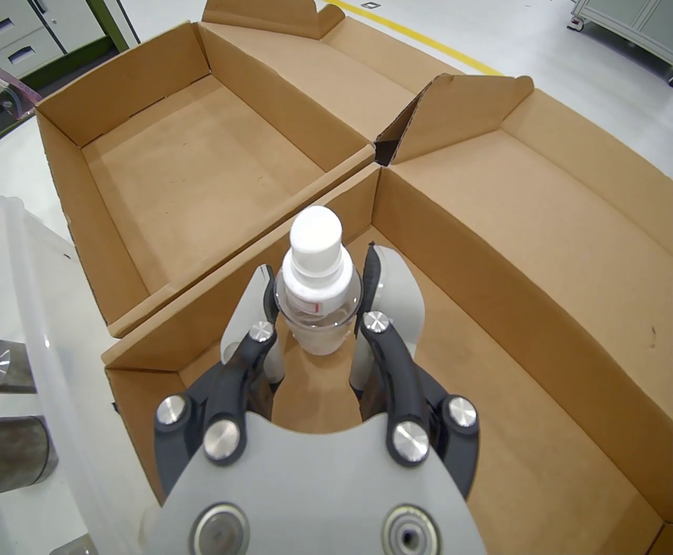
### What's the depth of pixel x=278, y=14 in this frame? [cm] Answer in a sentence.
Looking through the camera, pixel x=278, y=14 is about 33.4 cm away.

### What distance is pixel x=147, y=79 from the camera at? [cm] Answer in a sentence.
Pixel x=147, y=79 has a depth from the camera of 29.8 cm.

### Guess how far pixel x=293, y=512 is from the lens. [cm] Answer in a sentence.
Along the camera's viewing axis, pixel x=293, y=512 is 4.6 cm out.

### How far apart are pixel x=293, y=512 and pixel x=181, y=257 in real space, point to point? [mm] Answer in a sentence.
distance from pixel x=293, y=512 to pixel x=181, y=257 is roughly 231 mm

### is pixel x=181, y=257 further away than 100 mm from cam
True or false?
True.

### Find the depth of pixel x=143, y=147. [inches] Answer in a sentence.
The z-distance from the camera to pixel x=143, y=147 is 11.4 in.

